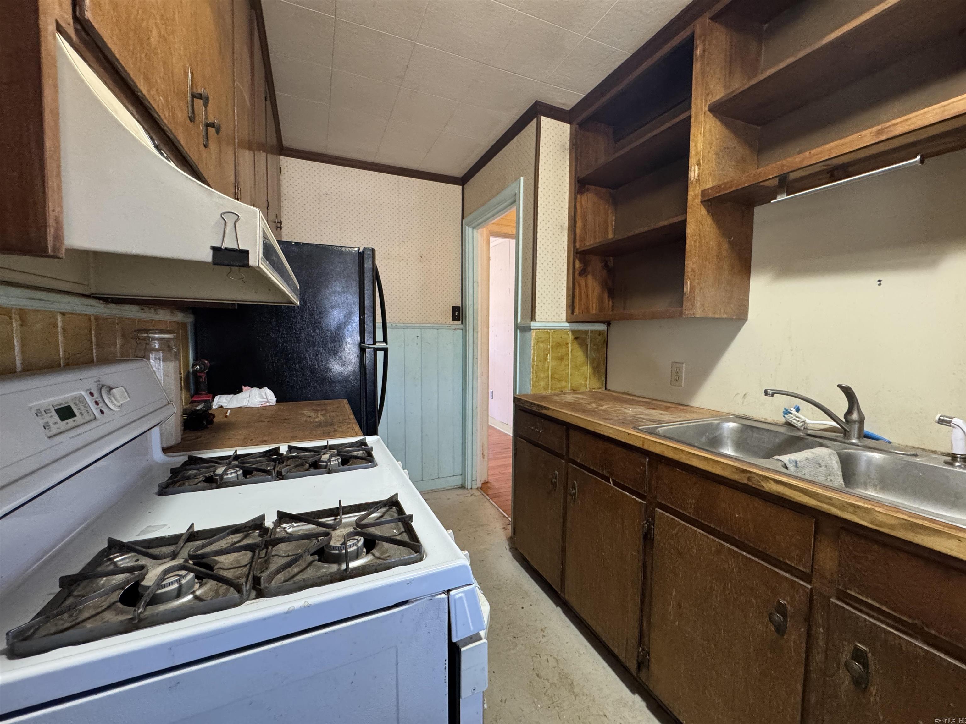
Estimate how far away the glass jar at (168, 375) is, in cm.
107.0
